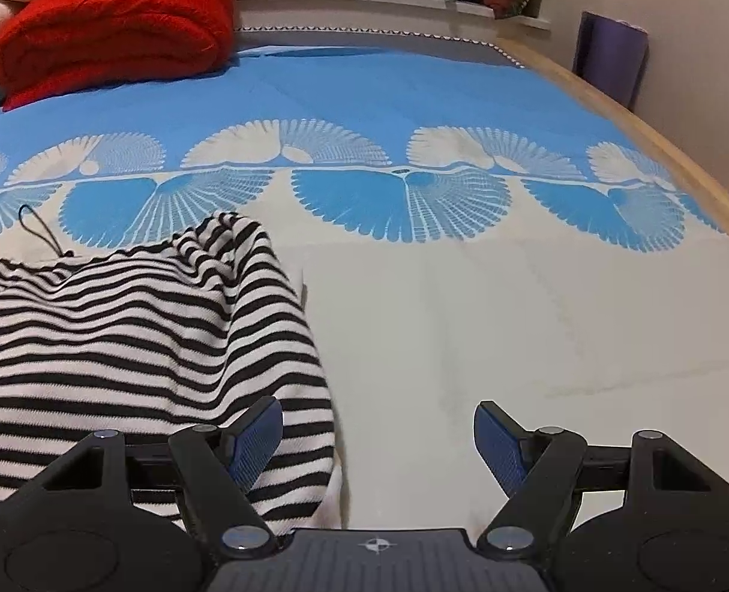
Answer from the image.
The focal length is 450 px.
- Need the closer of point (654, 69) and point (710, 21) to the camera.
= point (710, 21)
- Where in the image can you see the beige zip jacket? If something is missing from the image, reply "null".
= null
- Please tell me the depth of point (74, 71) as seen from the camera. I need it in centimetres. A rough figure will do. Just the number.
= 73
- At which pixel can you see the folded red blanket, and how far away, in centimetres? If something is missing from the image, reply "null".
= (112, 37), 70 cm
